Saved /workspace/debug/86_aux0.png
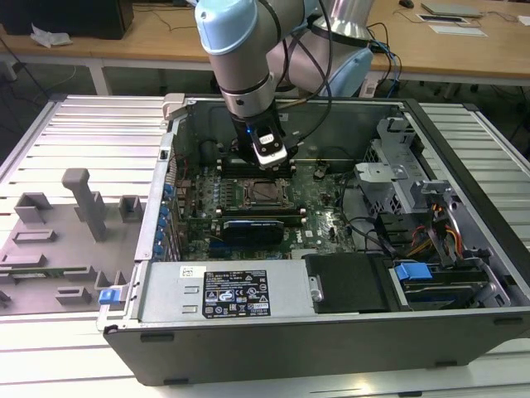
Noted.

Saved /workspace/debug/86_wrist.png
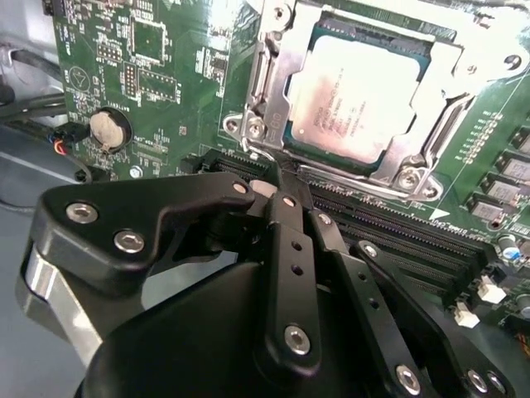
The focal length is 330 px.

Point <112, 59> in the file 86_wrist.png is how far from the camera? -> 155mm.
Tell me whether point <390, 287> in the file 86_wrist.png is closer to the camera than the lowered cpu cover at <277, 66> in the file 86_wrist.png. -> Yes
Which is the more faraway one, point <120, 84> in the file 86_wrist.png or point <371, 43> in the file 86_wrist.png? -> Point <120, 84> in the file 86_wrist.png, by depth.
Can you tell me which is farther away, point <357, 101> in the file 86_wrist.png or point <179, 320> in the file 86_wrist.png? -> Point <357, 101> in the file 86_wrist.png, by depth.
